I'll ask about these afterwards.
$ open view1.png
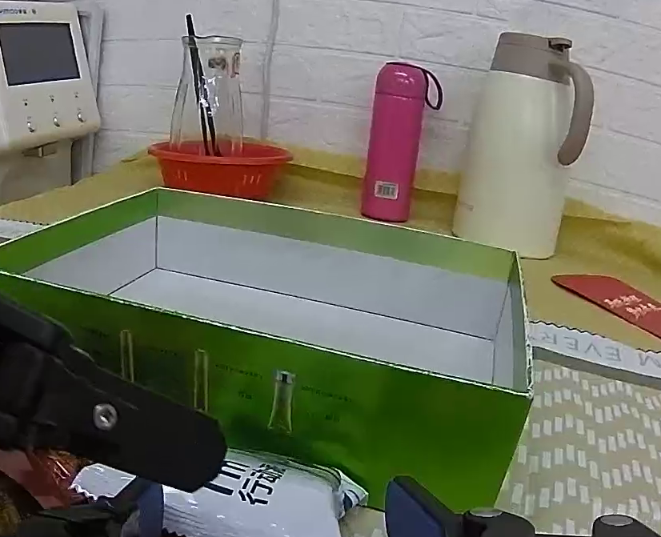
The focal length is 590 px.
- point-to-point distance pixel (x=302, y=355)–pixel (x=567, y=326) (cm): 31.3
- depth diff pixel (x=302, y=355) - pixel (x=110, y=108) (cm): -67.7
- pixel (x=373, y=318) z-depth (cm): 42.9
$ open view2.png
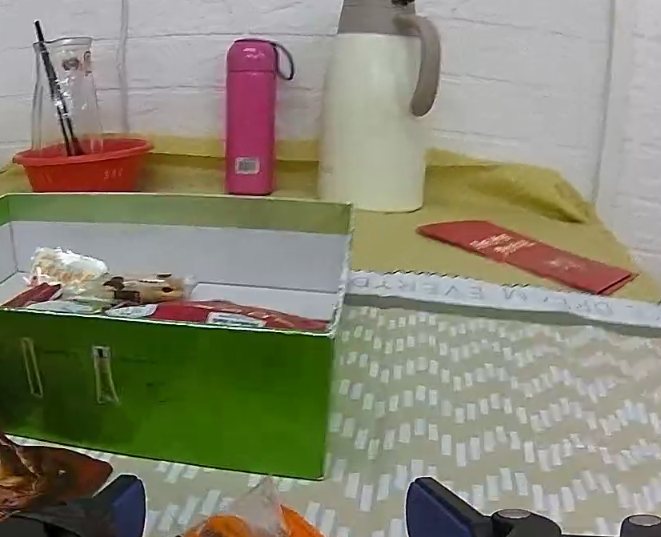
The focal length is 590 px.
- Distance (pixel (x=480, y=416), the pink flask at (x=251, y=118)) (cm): 53.0
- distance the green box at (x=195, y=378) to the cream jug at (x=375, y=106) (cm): 50.2
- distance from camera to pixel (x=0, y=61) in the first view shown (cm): 68.6
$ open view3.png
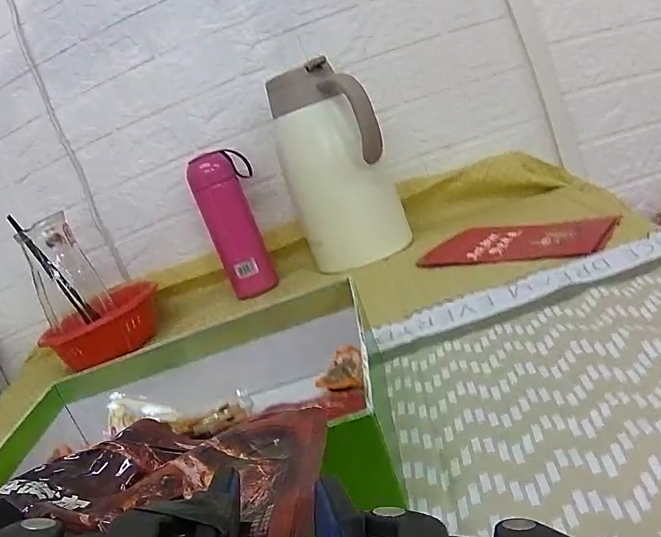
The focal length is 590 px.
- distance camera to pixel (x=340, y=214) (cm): 72.7
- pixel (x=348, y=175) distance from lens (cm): 71.5
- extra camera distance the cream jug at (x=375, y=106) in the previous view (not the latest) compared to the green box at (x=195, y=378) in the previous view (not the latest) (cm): 43.5
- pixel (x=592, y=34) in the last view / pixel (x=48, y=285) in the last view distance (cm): 84.2
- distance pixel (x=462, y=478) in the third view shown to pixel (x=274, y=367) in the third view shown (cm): 21.4
